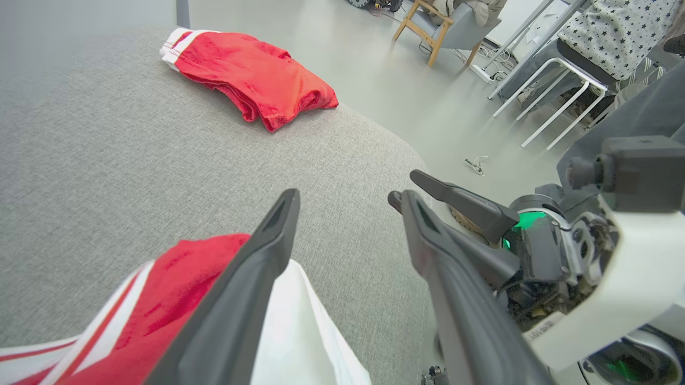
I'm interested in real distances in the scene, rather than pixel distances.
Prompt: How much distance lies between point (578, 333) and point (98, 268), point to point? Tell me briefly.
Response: The Euclidean distance from point (578, 333) to point (98, 268) measures 257 millimeters.

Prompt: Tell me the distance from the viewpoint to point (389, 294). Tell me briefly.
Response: Point (389, 294) is at a depth of 231 millimeters.

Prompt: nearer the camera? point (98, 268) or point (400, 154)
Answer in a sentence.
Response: Point (98, 268) and point (400, 154) differ in depth, and the closer of them is point (98, 268).

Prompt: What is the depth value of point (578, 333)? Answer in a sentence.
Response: In this image, the depth of point (578, 333) is roughly 113 millimeters.

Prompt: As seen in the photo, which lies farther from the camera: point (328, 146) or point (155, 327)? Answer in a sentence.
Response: Out of point (328, 146) and point (155, 327), the one further from the camera is point (328, 146).

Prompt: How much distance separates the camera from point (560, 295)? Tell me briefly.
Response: Measured from the camera, point (560, 295) is 125 millimeters away.

